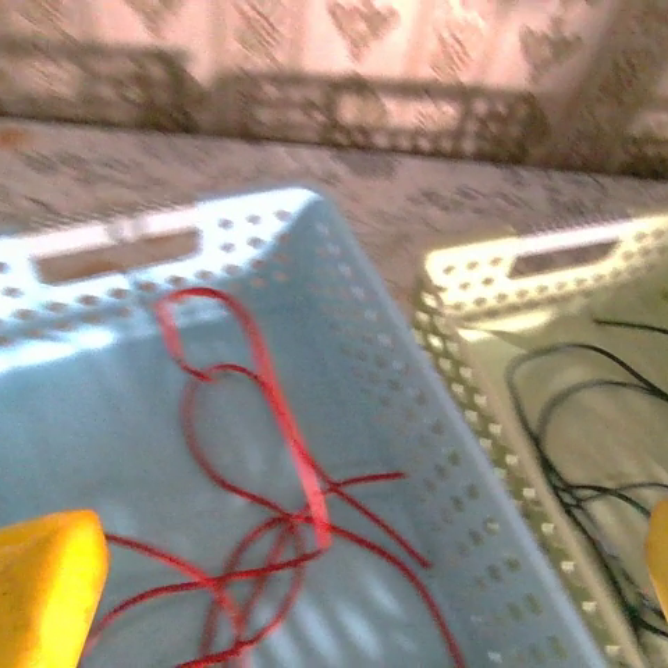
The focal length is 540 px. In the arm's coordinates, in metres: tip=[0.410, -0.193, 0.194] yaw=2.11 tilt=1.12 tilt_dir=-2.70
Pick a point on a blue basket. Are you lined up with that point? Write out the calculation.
Blue basket: at (372, 334)
Going straight down, the gripper lands at: (295, 662)
Offset right in the picture ≈ 0.022 m
Offset up in the picture ≈ 0.129 m
Picture right, in the arm's axes = (cos(yaw), sin(yaw)) = (cos(2.11), sin(2.11)) = (-0.513, 0.858)
Picture up, in the arm's axes = (-sin(yaw), cos(yaw)) = (-0.858, -0.513)
Move = offset right × picture right + offset up × picture up = 0.022 × (-0.513, 0.858) + 0.129 × (-0.858, -0.513) = (-0.122, -0.047) m
Goal = tip + move = (0.410, -0.193) + (-0.122, -0.047) = (0.288, -0.240) m
Distance to move = √((-0.122)² + (-0.047)²) = 0.131 m
Lined up (within 0.02 m)? 0.131 ≥ 0.02, so no
